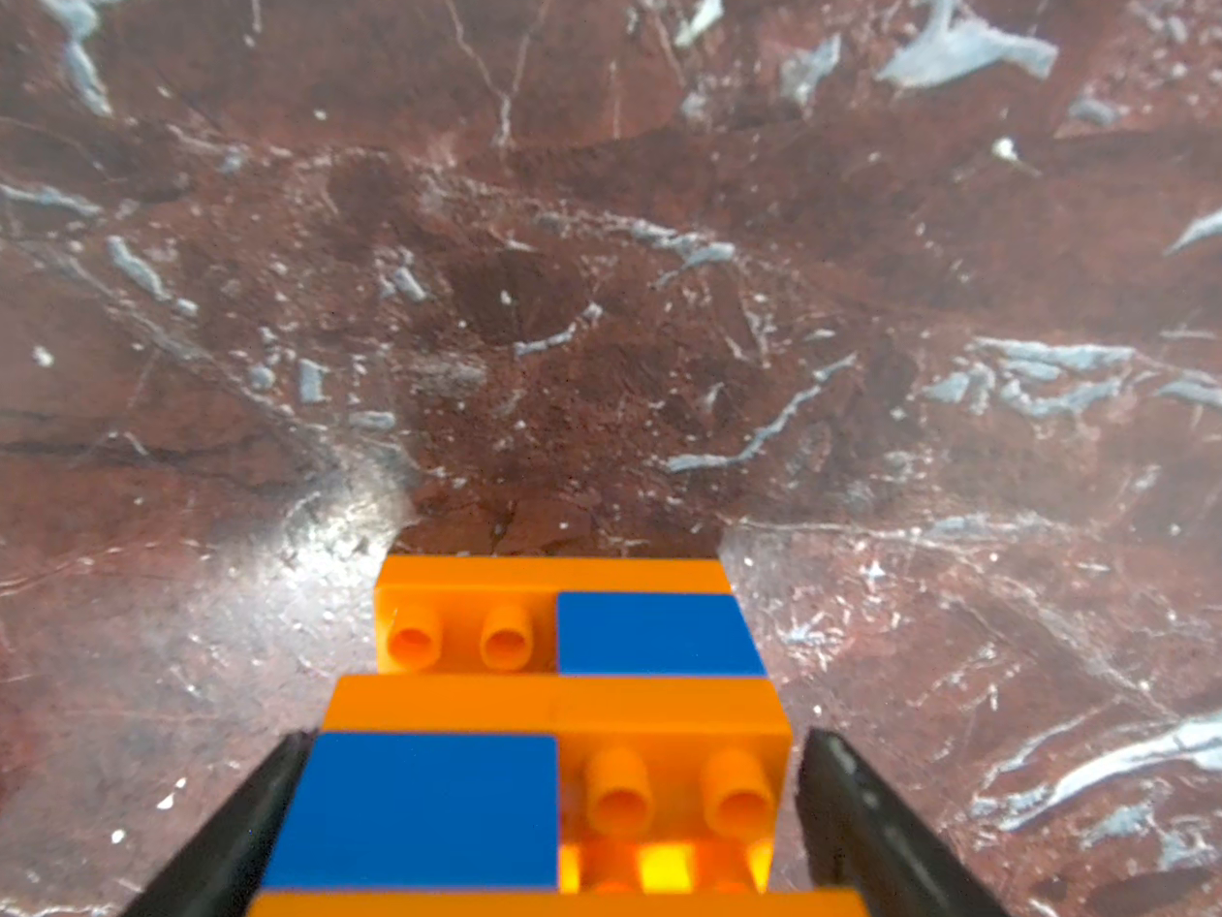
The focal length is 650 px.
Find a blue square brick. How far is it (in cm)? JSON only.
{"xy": [415, 811], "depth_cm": 7.5}
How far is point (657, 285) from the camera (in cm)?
10.8
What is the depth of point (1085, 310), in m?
0.11
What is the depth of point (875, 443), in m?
0.12
